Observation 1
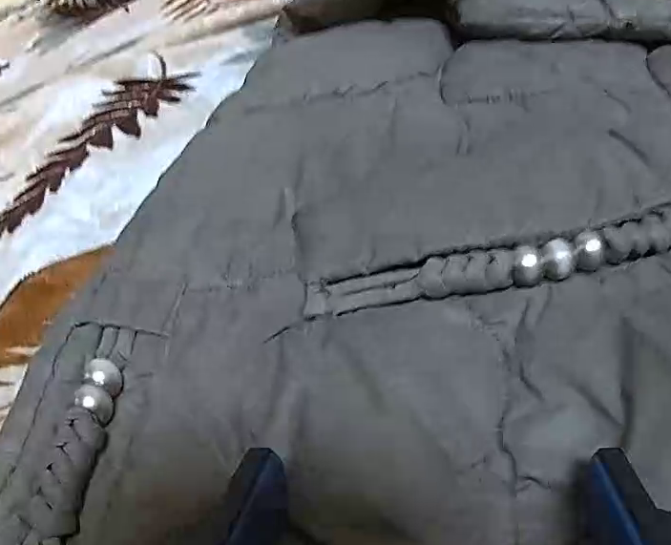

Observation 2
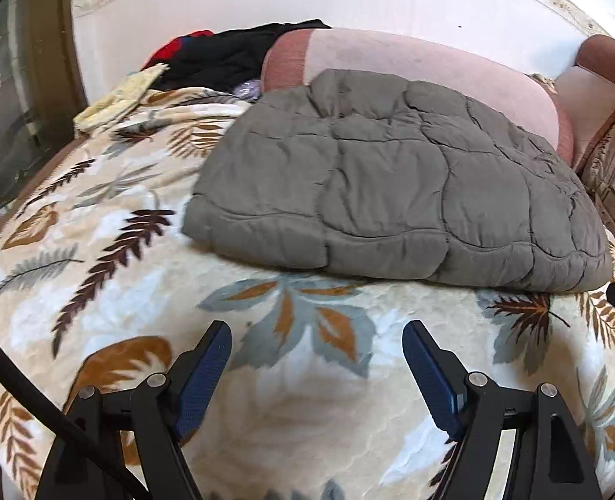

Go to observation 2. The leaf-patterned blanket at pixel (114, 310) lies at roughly 8 inches from the camera.
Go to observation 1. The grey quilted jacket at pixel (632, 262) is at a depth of 6 inches.
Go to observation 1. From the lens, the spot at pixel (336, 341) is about 6 inches away.
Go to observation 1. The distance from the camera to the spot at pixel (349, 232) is 7 inches.
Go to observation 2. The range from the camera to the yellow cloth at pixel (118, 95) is 21 inches.
